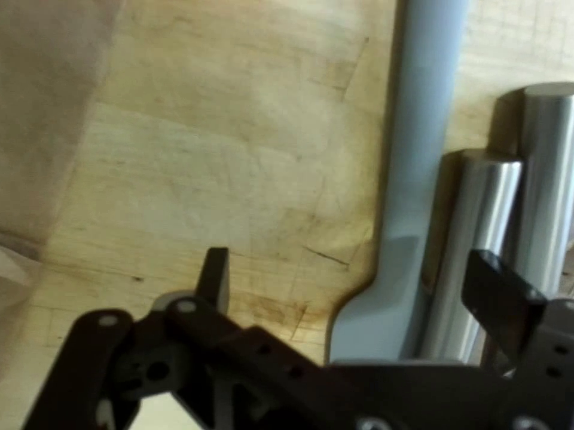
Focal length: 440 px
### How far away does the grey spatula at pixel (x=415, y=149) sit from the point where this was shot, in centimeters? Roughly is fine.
17 cm

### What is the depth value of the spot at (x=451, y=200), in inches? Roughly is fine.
7 in

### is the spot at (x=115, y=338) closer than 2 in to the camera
no

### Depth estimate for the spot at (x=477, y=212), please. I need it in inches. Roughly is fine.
7 in

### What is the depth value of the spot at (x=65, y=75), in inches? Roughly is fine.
5 in

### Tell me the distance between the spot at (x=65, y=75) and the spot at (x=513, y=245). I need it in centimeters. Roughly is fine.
18 cm

